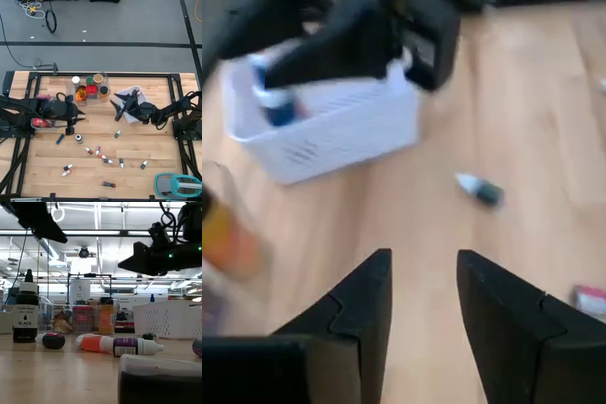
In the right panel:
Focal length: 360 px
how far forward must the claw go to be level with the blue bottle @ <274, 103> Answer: Looks like 266 mm.
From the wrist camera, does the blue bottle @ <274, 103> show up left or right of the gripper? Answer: Left, that's it.
